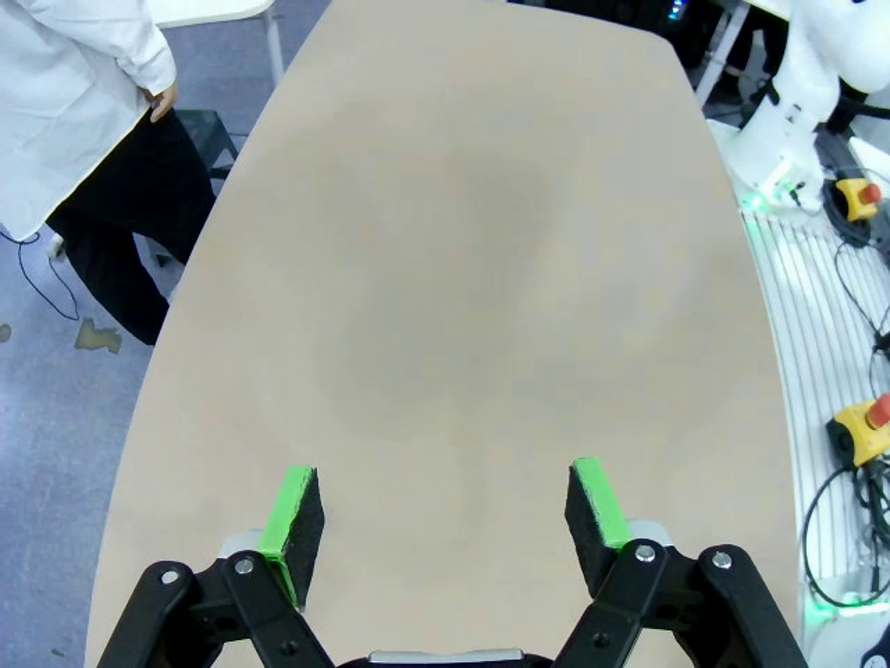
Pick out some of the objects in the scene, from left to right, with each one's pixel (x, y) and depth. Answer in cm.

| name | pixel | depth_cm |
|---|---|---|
| dark gray stool | [210, 137] | 121.9 |
| white table | [822, 345] | 62.3 |

